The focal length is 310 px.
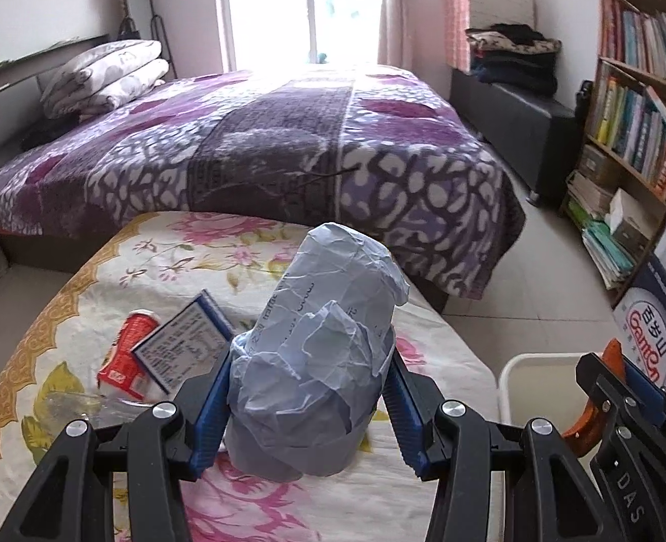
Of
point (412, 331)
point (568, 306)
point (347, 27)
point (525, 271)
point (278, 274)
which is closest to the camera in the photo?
point (412, 331)

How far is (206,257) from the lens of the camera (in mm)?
396

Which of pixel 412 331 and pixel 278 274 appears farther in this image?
pixel 278 274

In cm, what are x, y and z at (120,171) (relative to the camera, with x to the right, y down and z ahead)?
(-41.8, -20.0, 49.4)

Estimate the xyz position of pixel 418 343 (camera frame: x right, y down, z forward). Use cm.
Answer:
(9.3, 7.8, 32.4)

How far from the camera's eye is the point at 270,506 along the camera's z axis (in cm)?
19.2

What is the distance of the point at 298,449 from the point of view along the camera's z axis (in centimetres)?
8.6

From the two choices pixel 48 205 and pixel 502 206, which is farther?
pixel 48 205

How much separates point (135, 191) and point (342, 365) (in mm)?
589

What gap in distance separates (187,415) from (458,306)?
2.292 ft

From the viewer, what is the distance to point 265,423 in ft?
0.263

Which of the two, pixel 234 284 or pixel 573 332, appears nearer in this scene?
pixel 234 284

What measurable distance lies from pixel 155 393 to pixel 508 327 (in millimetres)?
694

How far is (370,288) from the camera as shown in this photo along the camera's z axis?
0.321 ft

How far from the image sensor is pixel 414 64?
1882 mm

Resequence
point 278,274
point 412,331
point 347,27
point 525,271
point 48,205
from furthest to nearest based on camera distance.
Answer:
point 347,27
point 525,271
point 48,205
point 278,274
point 412,331

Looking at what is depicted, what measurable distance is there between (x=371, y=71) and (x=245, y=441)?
1493 mm

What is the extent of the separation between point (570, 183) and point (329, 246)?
3.991 ft

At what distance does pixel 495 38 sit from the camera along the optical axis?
110.9cm

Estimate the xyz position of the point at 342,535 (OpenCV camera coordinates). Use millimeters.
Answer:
(12, 202, 177)

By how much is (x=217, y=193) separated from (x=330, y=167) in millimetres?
192

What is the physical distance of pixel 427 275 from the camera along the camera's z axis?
1.631 feet

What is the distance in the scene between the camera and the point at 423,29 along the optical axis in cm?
168.4
